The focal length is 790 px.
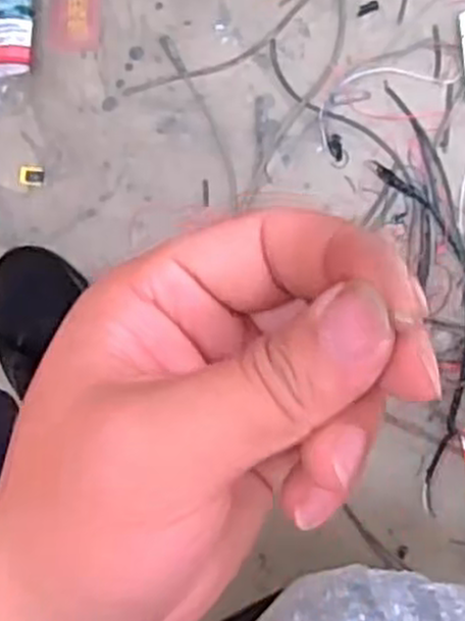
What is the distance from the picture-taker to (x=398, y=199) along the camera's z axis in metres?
0.717

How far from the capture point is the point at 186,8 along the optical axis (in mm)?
740

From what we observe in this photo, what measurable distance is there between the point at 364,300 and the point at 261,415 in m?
0.031

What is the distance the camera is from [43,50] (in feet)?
2.473

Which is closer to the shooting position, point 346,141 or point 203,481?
point 203,481

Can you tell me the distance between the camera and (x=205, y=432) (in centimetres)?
15.5

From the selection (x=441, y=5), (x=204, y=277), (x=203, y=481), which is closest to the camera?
(x=203, y=481)

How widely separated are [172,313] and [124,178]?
0.593 meters

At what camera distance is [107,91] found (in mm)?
748

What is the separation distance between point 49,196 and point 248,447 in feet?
2.090

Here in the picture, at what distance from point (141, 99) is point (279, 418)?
0.634 m

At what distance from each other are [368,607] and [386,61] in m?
0.478

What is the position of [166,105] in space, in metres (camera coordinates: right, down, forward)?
(-0.062, -0.192, 0.744)

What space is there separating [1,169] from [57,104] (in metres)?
0.082

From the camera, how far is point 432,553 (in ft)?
2.332

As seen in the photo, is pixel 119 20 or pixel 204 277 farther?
pixel 119 20

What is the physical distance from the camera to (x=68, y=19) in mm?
752

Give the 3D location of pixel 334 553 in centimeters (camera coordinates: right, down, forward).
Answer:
(9.5, 22.4, 72.4)

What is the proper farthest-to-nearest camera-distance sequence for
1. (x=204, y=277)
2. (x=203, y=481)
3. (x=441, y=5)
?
(x=441, y=5)
(x=204, y=277)
(x=203, y=481)

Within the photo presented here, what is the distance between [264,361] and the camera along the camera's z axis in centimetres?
16.0

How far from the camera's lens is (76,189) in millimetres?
753

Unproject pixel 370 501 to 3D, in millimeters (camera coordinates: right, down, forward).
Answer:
(128, 176, 725)

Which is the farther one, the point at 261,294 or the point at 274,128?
the point at 274,128
